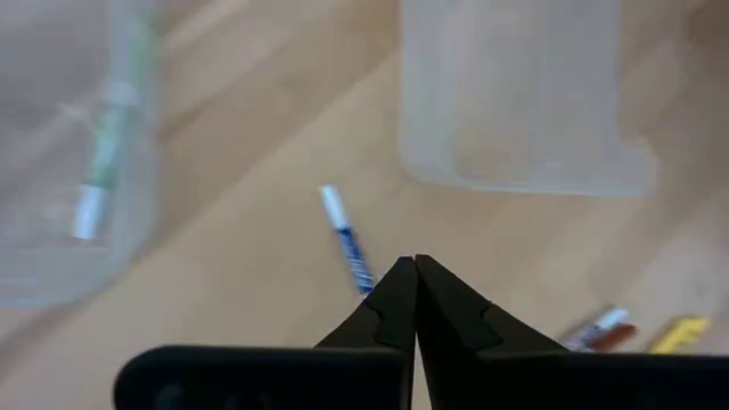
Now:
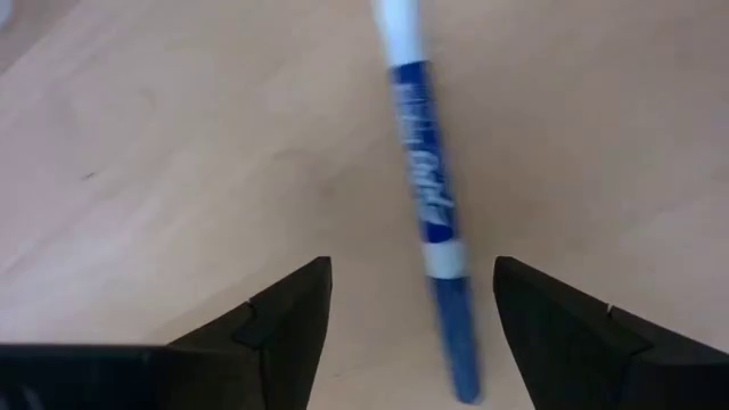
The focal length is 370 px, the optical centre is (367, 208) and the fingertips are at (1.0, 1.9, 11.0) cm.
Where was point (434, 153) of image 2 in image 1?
[359, 259]
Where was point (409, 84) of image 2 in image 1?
[346, 236]
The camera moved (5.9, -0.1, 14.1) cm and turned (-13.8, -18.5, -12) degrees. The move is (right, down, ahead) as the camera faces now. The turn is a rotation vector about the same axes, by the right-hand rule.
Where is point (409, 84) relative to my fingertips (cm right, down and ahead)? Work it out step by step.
In image 1: (346, 236)
Lens distortion: small
With the camera's turn undone = (346, 236) rotated by (13.8, 18.5, 12) degrees = (472, 153)
Disparity in y = 153 - 84 = 69 px
Pixels from centre = 153 - 208 = -55 px
Depth = (focal length × move down - pixels from centre × move ahead) / disparity = (370 × (-0.1) - (-55) × 14.1) / 69 = (-37 - (-775.5)) / 69 = 738.5 / 69 = 10.7 cm
Right of the camera = (x - centre x) × depth / focal length = (409 - 367) × 10.7 / 370 = 1.2 cm
Down from the camera = (y - centre y) × depth / focal length = (84 - 208) × 10.7 / 370 = -3.6 cm
Offset = (right, down, depth) - fingertips = (1.2, -3.6, 10.7) - (1.0, 1.9, 11.0) = (0.2, -5.5, -0.3) cm
Is that point where the fingertips would close? no
